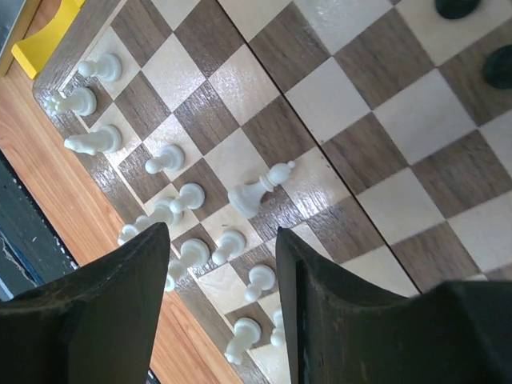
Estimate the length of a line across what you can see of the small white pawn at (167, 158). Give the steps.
Real size ≈ 2.3 cm
Edge pixels: (146, 161), (184, 156)
Size in pixels = √((184 − 146)² + (161 − 156)²) = 38 px
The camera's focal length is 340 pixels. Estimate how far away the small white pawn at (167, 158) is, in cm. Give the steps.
Distance from the camera = focal length × real size ÷ size in pixels = 340 × 2.3 ÷ 38 = 20.6 cm
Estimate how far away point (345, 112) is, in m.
0.160
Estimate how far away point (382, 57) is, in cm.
14.7
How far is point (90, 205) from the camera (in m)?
0.286
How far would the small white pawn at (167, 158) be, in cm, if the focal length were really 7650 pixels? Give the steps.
Distance from the camera = focal length × real size ÷ size in pixels = 7650 × 2.3 ÷ 38 = 463.0 cm
